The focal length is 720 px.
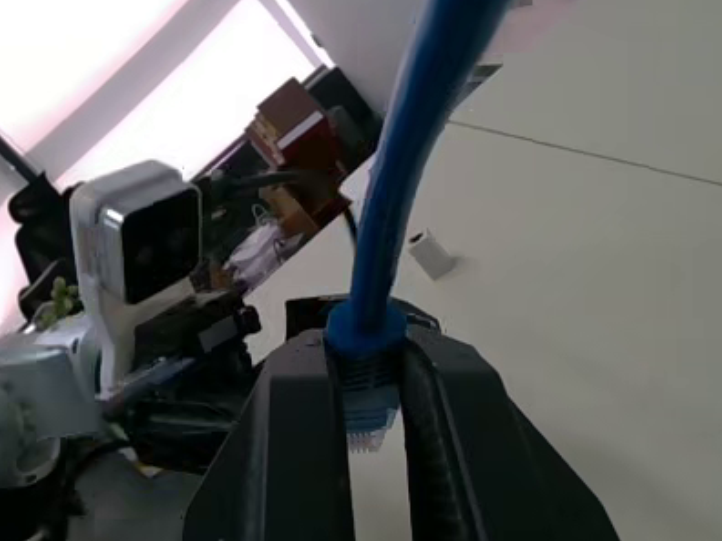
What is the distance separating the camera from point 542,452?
71 mm

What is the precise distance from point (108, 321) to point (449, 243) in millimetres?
385

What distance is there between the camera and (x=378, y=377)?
9.9cm

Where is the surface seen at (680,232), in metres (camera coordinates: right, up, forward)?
(0.184, 0.022, 0.440)

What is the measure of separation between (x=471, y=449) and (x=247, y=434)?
0.073 ft

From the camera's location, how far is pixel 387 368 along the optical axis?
3.84 inches

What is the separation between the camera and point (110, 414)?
0.298m

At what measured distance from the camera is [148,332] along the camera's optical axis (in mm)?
270

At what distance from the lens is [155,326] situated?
27.1cm

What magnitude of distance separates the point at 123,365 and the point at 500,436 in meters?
0.237

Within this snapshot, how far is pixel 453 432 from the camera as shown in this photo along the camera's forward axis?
0.072 meters

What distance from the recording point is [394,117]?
68 millimetres

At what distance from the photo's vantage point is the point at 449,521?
6.7 centimetres

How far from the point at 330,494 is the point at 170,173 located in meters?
0.218

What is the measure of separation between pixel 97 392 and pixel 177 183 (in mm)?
105

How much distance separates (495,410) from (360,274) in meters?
0.024

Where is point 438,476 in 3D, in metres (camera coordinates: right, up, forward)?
(0.007, -0.020, 0.072)

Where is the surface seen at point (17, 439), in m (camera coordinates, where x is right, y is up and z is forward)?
(-0.163, -0.081, 0.326)
